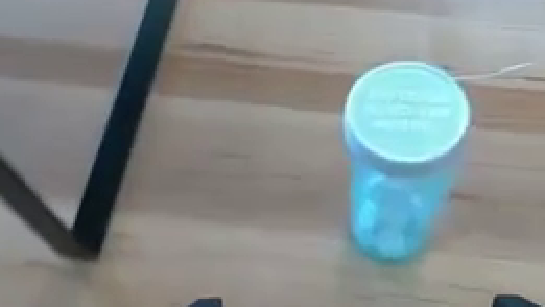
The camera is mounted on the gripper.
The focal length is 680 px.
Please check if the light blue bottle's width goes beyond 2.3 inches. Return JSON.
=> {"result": false}
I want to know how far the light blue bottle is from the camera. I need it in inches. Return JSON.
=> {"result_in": 5.8}
